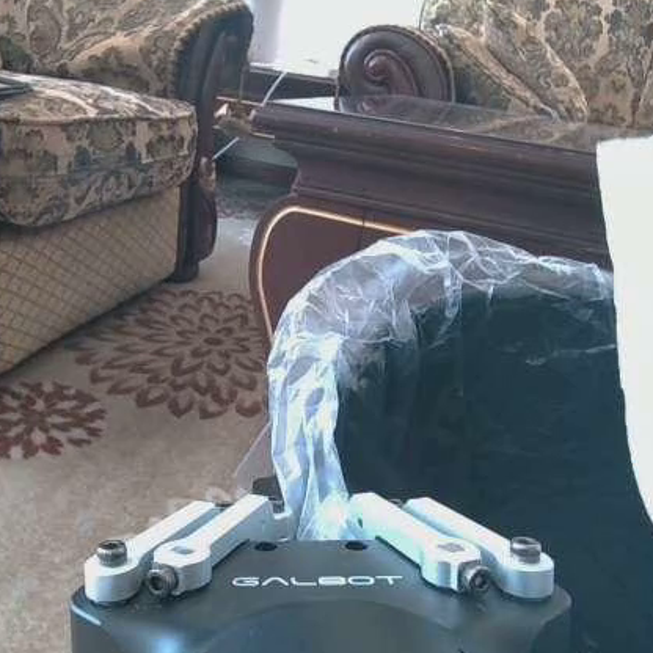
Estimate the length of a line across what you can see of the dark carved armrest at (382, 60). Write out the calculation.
Physical size ≈ 29.6 cm
Endpoints: (343, 58), (450, 64)
Size in pixels = √((450 - 343)² + (64 - 58)²) = 107 px
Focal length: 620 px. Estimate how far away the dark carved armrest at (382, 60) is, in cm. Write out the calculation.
Depth = focal length × physical size / size in pixels = 620 × 29.6 / 107 = 171.5 cm
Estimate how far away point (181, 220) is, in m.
1.47
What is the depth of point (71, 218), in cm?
100.1
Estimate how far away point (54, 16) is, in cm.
139.6
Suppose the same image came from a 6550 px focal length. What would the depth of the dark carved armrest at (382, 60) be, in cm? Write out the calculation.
Depth = focal length × physical size / size in pixels = 6550 × 29.6 / 107 = 1812.0 cm
